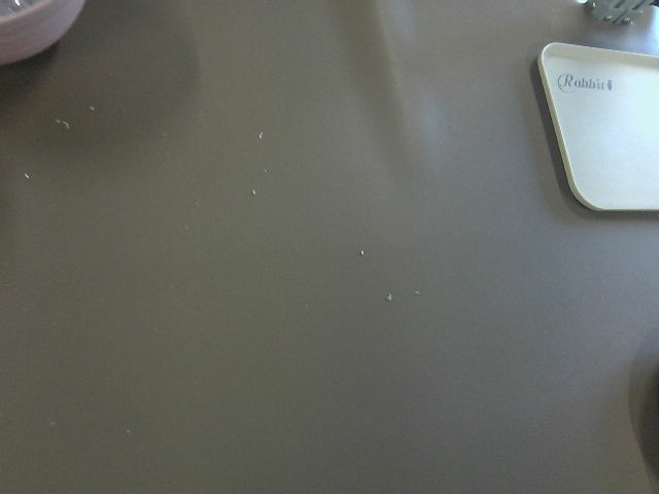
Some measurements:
- At what distance from the camera does the point at column 341, row 309 appear?
A: 43.5 cm
B: 25.6 cm
- A
- Depth reading at the point at column 460, row 100?
A: 28.1 cm
B: 54.5 cm
- B
- How far away from the viewer does the point at column 135, row 53 sit?
A: 82.8 cm
B: 25.3 cm
C: 45.8 cm
- C
- Range to the point at column 496, row 105?
A: 93.3 cm
B: 55.7 cm
- B
- Now find how far the point at column 460, row 100 is from the point at column 10, row 168.
A: 45.2 cm
B: 29.6 cm
- A
